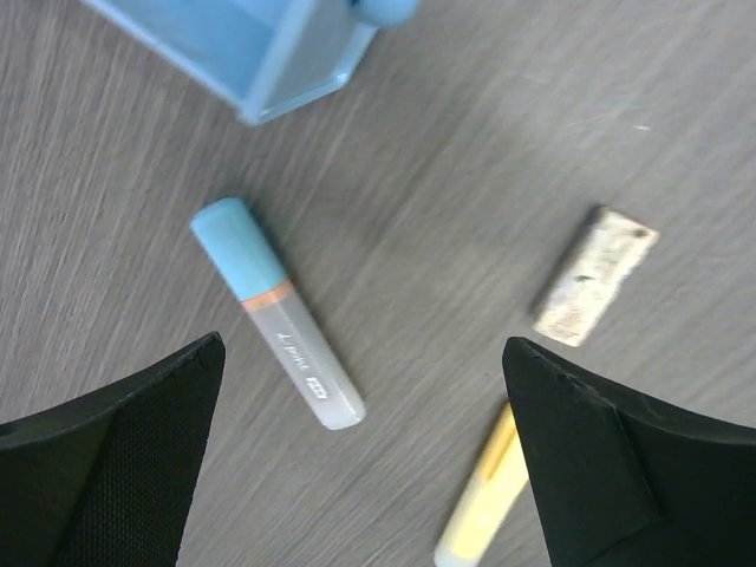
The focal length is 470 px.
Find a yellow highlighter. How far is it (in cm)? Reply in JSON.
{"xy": [497, 481], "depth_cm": 21.9}
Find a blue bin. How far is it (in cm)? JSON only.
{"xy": [268, 56], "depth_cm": 9.6}
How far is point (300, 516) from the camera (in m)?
0.272
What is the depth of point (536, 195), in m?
0.175
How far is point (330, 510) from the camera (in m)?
0.266
